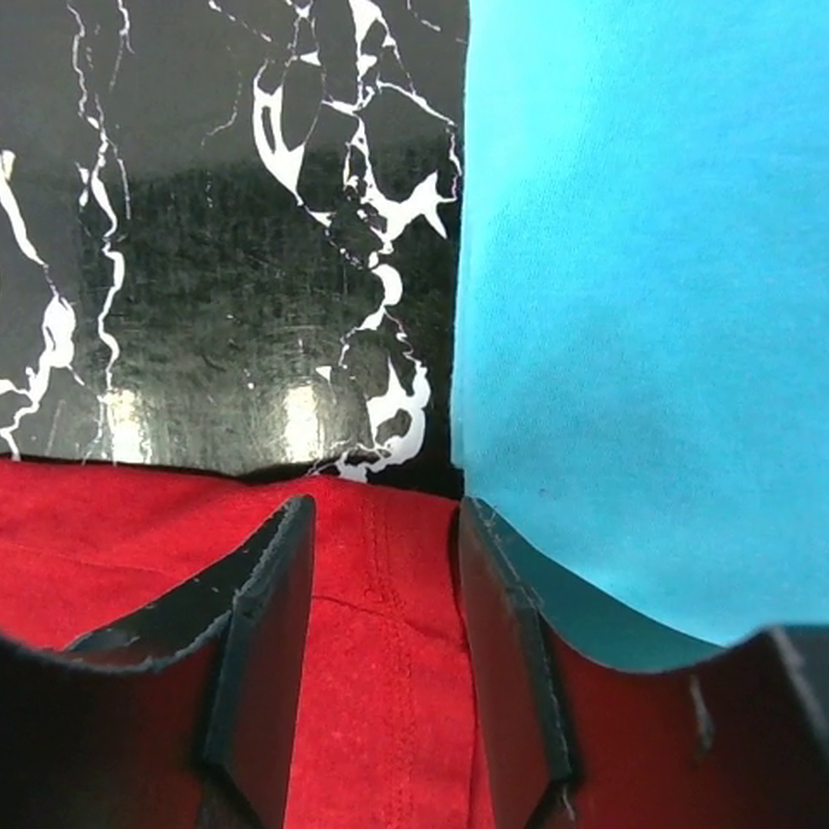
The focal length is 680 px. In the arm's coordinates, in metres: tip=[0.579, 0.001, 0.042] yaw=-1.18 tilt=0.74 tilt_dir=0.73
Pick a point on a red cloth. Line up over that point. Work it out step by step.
Red cloth: at (37, 551)
Going straight down, the gripper lands at: (416, 478)
Error right in the picture ~ -0.126 m
Error up in the picture ~ -0.033 m
Picture right, in the arm's axes = (cos(yaw), sin(yaw)) = (cos(-1.18), sin(-1.18)) = (0.381, -0.925)
Picture up, in the arm's axes = (-sin(yaw), cos(yaw)) = (0.925, 0.381)
Move = error right * picture right + error up * picture up = -0.126 * (0.381, -0.925) + (-0.033) * (0.925, 0.381) = (-0.079, 0.104) m
New position = tip + move = (0.579, 0.001) + (-0.079, 0.104) = (0.500, 0.105) m
Length of the move = sqrt((-0.079)**2 + 0.104**2) = 0.131 m
Lined up already (within 0.02 m)? 0.131 >= 0.02, so no
